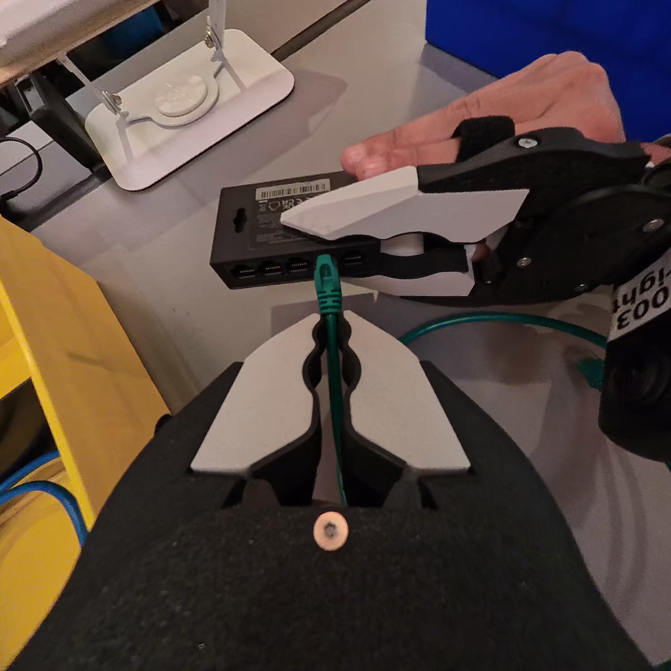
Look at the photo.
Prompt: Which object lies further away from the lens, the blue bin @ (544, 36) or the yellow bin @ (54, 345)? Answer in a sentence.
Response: The more distant is the blue bin.

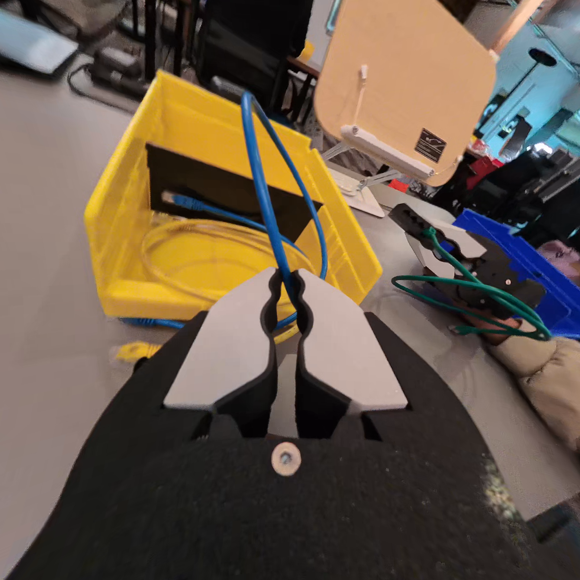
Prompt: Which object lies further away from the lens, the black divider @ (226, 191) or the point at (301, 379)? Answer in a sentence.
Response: The more distant is the black divider @ (226, 191).

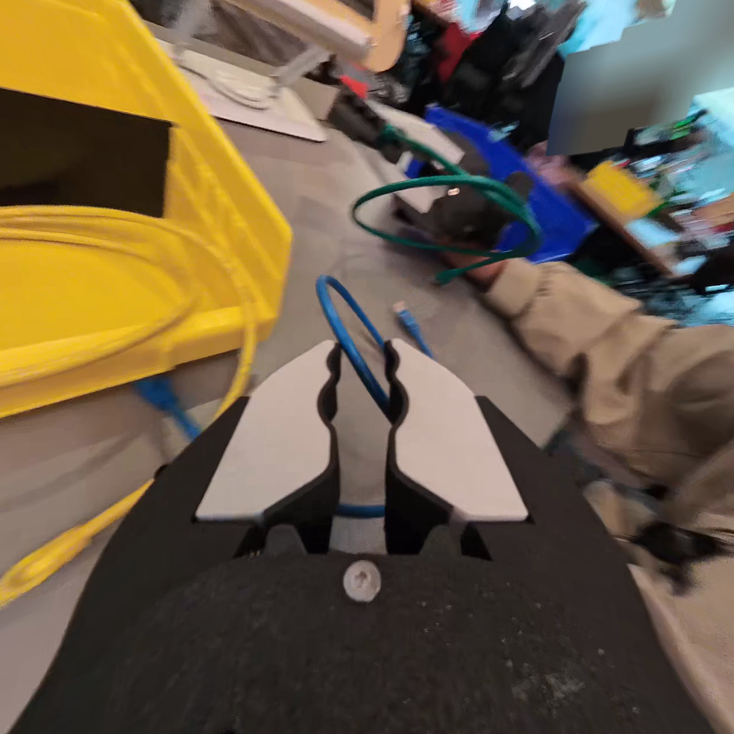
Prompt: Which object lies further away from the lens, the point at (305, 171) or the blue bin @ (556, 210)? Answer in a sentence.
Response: The more distant is the blue bin @ (556, 210).

